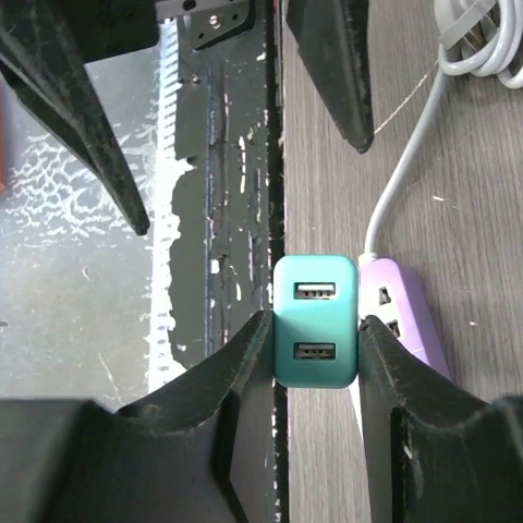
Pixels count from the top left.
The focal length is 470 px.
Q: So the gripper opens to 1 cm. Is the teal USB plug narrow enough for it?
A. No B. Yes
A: A. No
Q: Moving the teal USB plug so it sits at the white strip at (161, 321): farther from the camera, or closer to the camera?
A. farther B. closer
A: A. farther
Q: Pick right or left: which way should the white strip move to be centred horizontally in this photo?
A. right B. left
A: A. right
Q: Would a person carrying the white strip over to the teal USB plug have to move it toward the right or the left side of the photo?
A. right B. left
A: A. right
